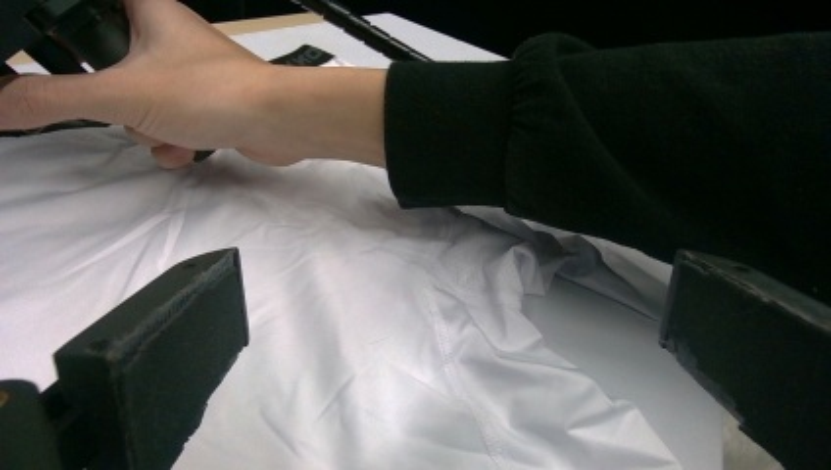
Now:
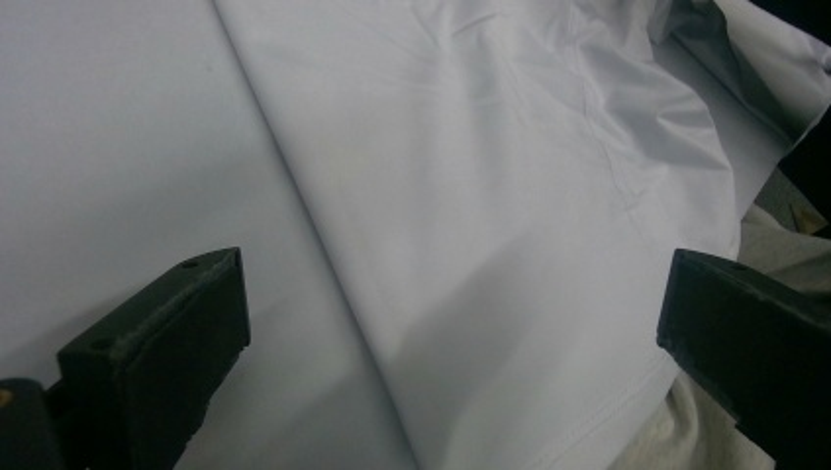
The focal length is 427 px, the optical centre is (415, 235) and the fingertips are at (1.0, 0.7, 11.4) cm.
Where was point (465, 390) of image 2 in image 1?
out of view
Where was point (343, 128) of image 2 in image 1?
out of view
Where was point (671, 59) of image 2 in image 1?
[565, 296]
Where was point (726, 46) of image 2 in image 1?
[612, 276]
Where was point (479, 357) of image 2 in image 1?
out of view
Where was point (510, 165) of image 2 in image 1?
out of view
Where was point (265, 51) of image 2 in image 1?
out of view
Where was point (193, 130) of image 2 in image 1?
out of view
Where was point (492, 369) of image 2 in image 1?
out of view
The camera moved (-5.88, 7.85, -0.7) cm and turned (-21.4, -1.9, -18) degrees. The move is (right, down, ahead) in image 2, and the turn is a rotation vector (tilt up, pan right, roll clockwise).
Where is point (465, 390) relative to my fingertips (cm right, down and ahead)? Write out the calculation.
Match in image 1: out of view, so can't triangulate
Depth ≈ 11.9 cm
Right of the camera = (x − centre x) × depth / focal length = (465 − 415) × 11.9 / 427 = 1.4 cm
Down from the camera = (y − centre y) × depth / focal length = (390 − 235) × 11.9 / 427 = 4.3 cm
From the fingertips = (right, down, depth) − fingertips = (1.4, 4.3, 11.9) − (1.0, 0.7, 11.4) = (0.4, 3.6, 0.5) cm
If I closed now, would that point be between the fingertips? no
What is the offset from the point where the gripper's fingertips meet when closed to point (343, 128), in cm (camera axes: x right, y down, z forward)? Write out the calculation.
Match in image 1: out of view, so can't triangulate
Depth ≈ 13.9 cm
Right of the camera = (x − centre x) × depth / focal length = (343 − 415) × 13.9 / 427 = -2.3 cm
Down from the camera = (y − centre y) × depth / focal length = (128 − 235) × 13.9 / 427 = -3.5 cm
From the fingertips = (right, down, depth) − fingertips = (-2.3, -3.5, 13.9) − (1.0, 0.7, 11.4) = (-3.3, -4.2, 2.5) cm
If I closed now, would that point be between the fingertips? no
